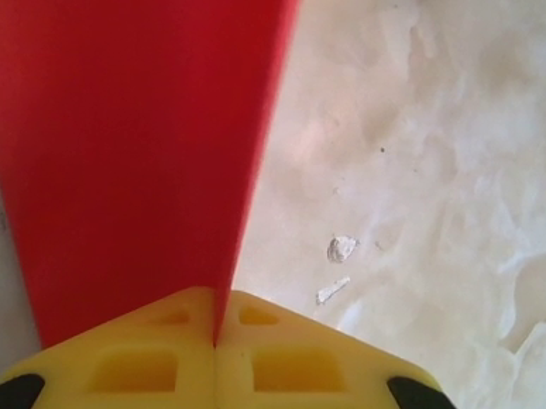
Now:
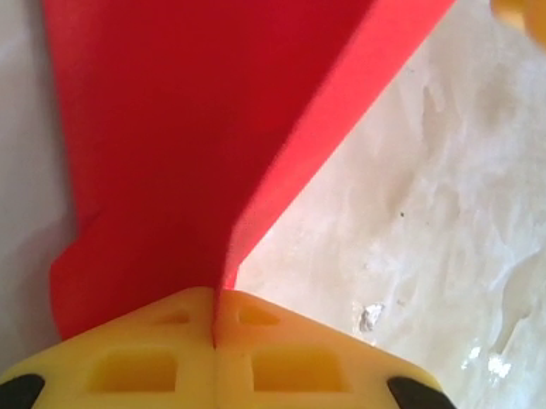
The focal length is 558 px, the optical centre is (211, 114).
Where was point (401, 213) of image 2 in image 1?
[381, 148]
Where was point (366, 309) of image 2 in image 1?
[335, 238]
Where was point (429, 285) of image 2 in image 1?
[418, 240]
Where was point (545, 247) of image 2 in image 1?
out of view
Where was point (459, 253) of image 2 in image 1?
[456, 217]
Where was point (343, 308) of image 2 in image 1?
[308, 229]
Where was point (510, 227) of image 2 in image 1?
[524, 211]
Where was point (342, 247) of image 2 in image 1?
[307, 160]
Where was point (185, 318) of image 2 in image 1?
on the gripper
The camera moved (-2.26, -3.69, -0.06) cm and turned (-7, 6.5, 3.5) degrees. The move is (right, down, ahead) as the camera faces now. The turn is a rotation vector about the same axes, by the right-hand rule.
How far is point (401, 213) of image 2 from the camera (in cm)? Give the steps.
Match in image 1: (381, 148)
Lens distortion: small
With the camera's turn undone = (381, 148) rotated by (7, -6.5, -3.5) degrees = (314, 71)
Parallax in y = 71 - 213 = -142 px
Pixels from centre = 71 - 114 = -43 px
Depth = (focal length * move down - pixels from centre * move ahead) / parallax = (558 * (-3.69) - (-43) * (-0.06)) / (-142) = (-2059.02 - 2.58) / (-142) = -2061.6 / (-142) = 14.5 cm
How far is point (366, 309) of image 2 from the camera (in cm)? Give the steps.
Match in image 1: (335, 238)
Lens distortion: small
With the camera's turn undone = (335, 238) rotated by (7, -6.5, -3.5) degrees = (273, 161)
Parallax in y = 161 - 309 = -148 px
Pixels from centre = 161 - 114 = 47 px
Depth = (focal length * move down - pixels from centre * move ahead) / parallax = (558 * (-3.69) - 47 * (-0.06)) / (-148) = (-2059.02 - (-2.82)) / (-148) = -2056.2 / (-148) = 13.9 cm
